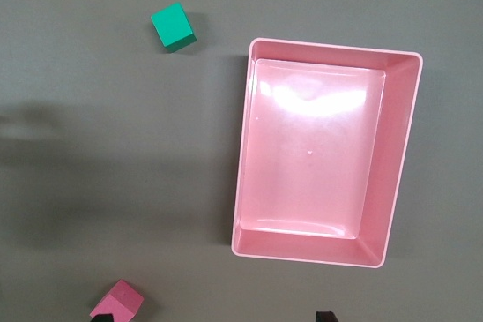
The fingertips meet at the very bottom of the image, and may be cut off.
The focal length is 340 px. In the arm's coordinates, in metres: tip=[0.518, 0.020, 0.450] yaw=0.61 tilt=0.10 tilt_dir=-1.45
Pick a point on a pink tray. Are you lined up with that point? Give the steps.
Pink tray: at (310, 249)
Going straight down, the gripper lands at: (240, 183)
Gap right in the picture ≈ 0.116 m
Gap up in the picture ≈ -0.120 m
Picture right, in the arm's axes = (cos(yaw), sin(yaw)) = (cos(0.61), sin(0.61)) = (0.820, 0.573)
Picture up, in the arm's axes = (-sin(yaw), cos(yaw)) = (-0.573, 0.820)
Move = gap right · picture right + gap up · picture up = 0.116 · (0.820, 0.573) + (-0.120) · (-0.573, 0.820) = (0.164, -0.032) m
Target = tip + move = (0.518, 0.020) + (0.164, -0.032) = (0.682, -0.012) m
Distance to move = √(0.164² + (-0.032)²) = 0.167 m
Lined up (within 0.02 m)? 0.167 ≥ 0.02, so no
